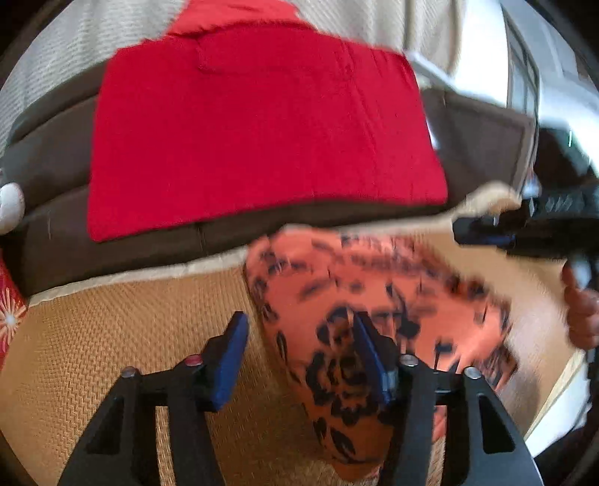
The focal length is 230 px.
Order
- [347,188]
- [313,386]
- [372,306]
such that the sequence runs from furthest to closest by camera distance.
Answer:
[347,188]
[372,306]
[313,386]

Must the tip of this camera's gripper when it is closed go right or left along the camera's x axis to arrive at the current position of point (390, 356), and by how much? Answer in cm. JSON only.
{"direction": "right", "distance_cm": 3.5}

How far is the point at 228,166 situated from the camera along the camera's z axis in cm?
40.6

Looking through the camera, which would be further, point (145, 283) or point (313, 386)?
point (145, 283)

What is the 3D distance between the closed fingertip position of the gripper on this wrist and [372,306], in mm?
69

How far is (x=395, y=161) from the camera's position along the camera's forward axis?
52.3 cm

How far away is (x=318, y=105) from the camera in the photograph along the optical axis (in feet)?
1.474

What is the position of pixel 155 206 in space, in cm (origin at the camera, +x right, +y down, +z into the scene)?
(-26.6, -9.5, 36.3)

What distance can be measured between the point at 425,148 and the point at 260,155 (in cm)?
51.0

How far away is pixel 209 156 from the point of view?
0.393 m

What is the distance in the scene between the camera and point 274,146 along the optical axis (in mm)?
427

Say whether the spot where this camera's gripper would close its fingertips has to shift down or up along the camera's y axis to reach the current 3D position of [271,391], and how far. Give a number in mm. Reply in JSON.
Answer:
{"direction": "down", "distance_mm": 93}

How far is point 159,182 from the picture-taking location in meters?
0.362

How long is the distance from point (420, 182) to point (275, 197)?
1.373 feet

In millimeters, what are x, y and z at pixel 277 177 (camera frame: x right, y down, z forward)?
(-42, -157, 433)

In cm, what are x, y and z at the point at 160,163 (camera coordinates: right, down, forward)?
(-26.5, -17.9, 35.9)

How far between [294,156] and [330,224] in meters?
0.162

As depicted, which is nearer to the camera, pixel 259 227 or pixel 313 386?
pixel 313 386

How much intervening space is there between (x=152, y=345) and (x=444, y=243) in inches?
20.22

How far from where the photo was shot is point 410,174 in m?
0.544

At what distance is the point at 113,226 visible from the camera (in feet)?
1.081

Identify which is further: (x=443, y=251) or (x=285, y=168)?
(x=285, y=168)

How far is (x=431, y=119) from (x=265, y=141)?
70.3 centimetres

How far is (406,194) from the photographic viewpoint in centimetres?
53.8

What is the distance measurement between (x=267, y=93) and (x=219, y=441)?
589 mm

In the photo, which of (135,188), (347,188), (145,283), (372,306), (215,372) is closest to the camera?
(215,372)

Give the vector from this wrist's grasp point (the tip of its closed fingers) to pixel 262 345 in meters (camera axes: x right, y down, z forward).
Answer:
(-0.038, 0.060, 0.102)
